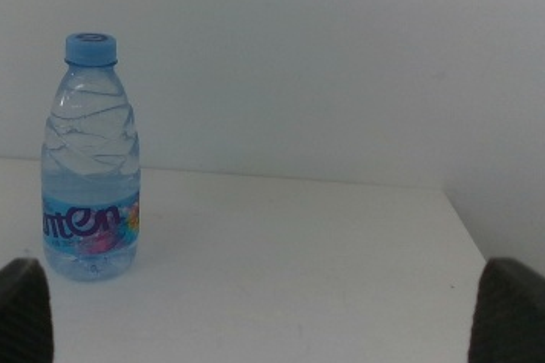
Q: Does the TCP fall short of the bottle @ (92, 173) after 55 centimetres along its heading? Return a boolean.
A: false
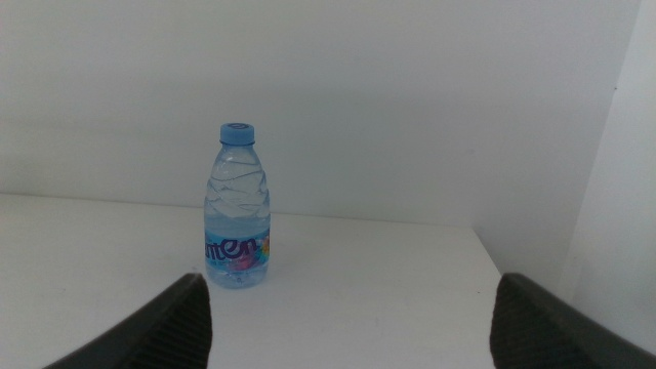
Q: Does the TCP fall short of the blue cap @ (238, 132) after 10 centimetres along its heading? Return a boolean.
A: true
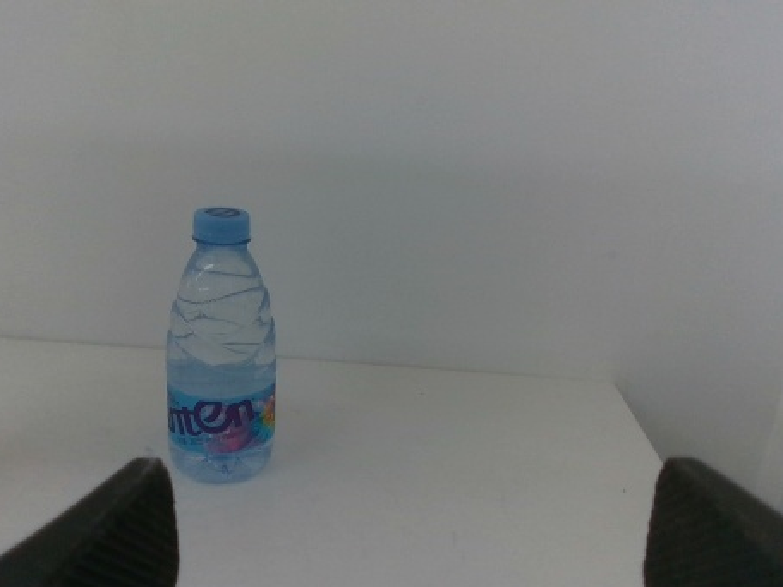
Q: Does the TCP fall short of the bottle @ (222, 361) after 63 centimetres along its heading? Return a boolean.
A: false
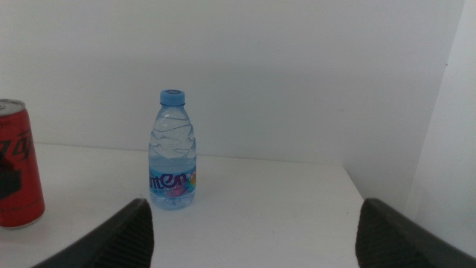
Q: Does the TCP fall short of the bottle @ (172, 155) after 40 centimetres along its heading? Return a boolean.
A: false
